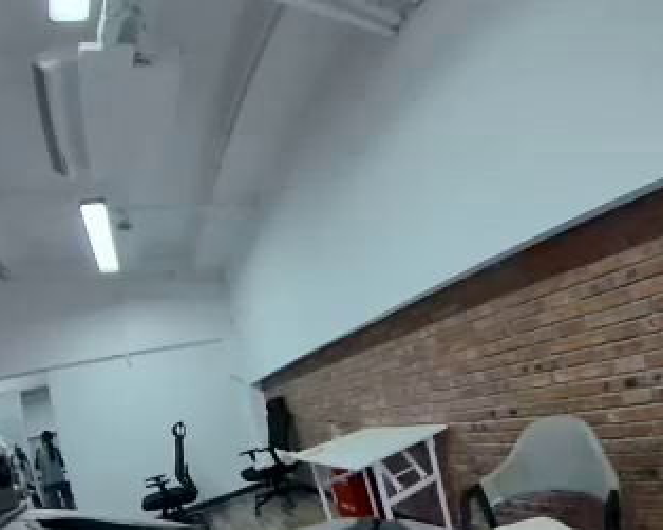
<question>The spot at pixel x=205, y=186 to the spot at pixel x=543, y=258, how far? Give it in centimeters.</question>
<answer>290.4 centimeters</answer>
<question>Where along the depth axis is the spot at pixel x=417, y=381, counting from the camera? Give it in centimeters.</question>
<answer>163.8 centimeters</answer>
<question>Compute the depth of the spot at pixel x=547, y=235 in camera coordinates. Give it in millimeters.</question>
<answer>997 millimeters</answer>
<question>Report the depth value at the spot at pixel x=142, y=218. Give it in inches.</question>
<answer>127.8 inches</answer>
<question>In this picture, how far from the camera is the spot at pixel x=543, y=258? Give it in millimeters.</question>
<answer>1097 millimeters</answer>
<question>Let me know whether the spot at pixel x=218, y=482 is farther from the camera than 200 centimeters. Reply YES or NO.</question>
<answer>YES</answer>
